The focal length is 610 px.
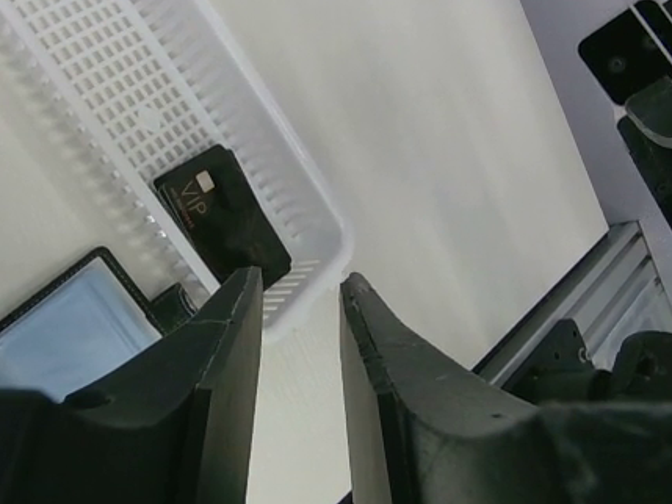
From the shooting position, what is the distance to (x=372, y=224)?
0.448 meters

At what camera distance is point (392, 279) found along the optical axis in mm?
454

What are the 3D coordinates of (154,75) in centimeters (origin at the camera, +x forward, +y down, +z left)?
(34.5, -10.3, 10.6)

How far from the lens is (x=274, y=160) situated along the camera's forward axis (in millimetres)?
373

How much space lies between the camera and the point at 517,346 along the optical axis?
0.536m

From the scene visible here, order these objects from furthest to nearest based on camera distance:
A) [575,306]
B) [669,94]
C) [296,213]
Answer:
[575,306] > [296,213] > [669,94]

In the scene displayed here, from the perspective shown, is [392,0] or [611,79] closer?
[611,79]

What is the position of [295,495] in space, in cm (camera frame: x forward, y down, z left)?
(37.3, 14.5, 2.5)

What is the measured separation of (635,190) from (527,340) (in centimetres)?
27.9

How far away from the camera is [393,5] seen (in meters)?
0.506

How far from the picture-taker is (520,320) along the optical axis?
55.5cm

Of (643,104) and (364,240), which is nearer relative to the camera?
(643,104)

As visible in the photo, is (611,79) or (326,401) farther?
(326,401)

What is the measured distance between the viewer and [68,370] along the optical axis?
0.285 m

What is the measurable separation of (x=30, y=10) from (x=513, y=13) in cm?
49.6

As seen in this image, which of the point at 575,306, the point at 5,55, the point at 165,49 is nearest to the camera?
the point at 5,55

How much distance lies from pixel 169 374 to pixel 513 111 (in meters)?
0.574

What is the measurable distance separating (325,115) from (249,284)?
0.321 meters

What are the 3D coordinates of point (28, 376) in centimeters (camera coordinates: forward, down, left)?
(27.3, 5.7, 14.0)

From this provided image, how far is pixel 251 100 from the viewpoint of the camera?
1.156ft

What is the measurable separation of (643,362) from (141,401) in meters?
0.442

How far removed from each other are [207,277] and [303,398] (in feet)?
0.387

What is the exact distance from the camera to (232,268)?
0.354 meters
